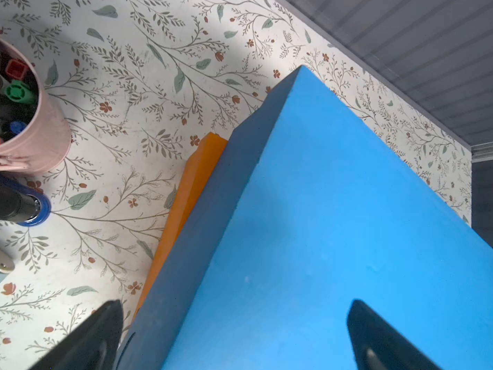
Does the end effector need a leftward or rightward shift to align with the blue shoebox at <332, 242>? Right.
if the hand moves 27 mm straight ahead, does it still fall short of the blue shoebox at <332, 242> Yep.
